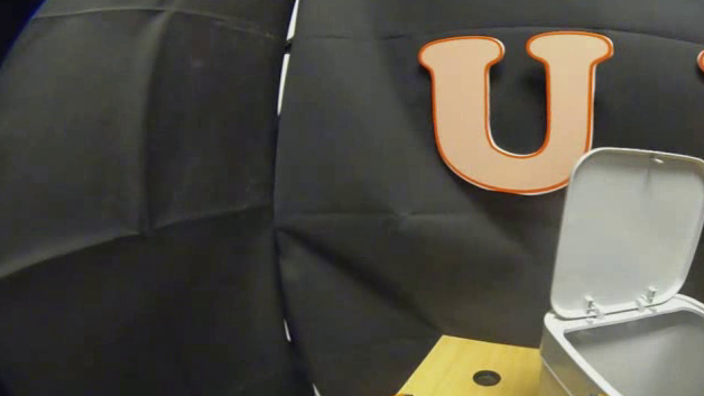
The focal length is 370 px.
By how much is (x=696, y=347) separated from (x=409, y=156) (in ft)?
2.036

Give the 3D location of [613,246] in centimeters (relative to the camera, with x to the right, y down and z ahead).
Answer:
(28.2, 5.6, 31.3)

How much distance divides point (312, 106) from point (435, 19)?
30.9cm

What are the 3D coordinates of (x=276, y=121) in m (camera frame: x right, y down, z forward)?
(-0.179, -0.189, 0.784)

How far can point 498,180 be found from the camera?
608 mm

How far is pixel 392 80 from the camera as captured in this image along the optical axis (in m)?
0.685

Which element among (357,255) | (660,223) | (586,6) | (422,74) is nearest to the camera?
(660,223)

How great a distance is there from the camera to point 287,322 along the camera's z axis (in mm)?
877

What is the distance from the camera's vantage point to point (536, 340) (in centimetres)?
68.6

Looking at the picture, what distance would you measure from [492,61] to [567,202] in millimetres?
390

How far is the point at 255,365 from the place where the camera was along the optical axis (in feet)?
2.472

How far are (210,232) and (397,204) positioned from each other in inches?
15.18

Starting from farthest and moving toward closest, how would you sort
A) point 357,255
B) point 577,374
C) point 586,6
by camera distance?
point 357,255, point 586,6, point 577,374

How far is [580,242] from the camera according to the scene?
0.315m

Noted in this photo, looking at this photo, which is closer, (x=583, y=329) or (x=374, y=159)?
(x=583, y=329)

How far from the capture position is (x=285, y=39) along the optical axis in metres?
0.747

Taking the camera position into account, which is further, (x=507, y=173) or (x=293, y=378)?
(x=293, y=378)

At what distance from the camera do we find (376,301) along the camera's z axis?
0.828 m

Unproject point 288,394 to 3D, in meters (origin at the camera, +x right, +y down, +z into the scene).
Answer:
(-0.220, 0.563, 0.833)

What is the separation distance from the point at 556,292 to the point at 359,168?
1.594 ft

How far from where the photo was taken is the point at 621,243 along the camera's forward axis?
0.312 m

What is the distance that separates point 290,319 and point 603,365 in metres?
0.727

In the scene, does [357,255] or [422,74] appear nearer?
[422,74]
